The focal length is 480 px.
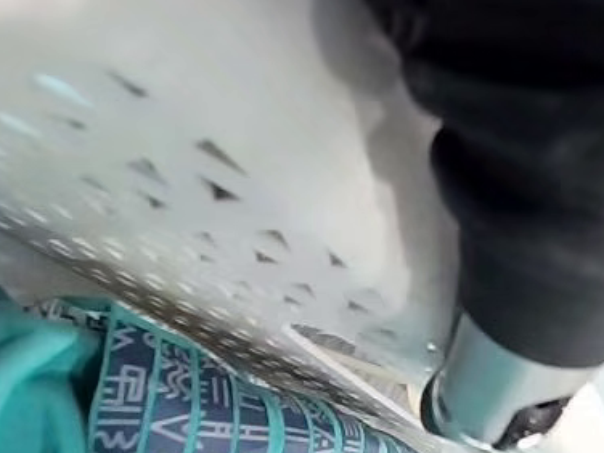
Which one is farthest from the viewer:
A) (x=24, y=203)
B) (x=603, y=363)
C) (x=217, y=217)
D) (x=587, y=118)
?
(x=24, y=203)

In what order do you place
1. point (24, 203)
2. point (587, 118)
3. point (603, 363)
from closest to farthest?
1. point (587, 118)
2. point (603, 363)
3. point (24, 203)

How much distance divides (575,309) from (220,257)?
7.4 cm

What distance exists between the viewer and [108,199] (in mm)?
112

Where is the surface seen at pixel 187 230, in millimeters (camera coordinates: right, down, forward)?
(-24, 1, 107)

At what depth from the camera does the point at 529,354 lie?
0.07m

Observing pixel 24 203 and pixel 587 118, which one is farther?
pixel 24 203

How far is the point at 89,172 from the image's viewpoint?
105 mm

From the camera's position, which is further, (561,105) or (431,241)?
(431,241)

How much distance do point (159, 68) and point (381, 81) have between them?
3.1cm

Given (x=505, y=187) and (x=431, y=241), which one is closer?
(x=505, y=187)

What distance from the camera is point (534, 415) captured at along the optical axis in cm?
8.8

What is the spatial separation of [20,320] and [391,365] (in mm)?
89

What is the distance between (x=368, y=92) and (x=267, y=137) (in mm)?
18

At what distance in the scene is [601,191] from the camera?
48mm

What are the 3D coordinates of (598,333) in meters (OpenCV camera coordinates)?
(0.042, 0.015, 0.063)

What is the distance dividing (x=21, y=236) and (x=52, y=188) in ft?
0.19

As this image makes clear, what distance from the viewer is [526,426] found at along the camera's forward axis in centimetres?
9.1

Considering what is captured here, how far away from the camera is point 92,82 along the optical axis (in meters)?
0.08

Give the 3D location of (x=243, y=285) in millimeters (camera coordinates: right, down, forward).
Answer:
(-13, 14, 116)

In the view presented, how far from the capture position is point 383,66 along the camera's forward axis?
0.204 ft

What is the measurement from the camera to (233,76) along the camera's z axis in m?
0.07
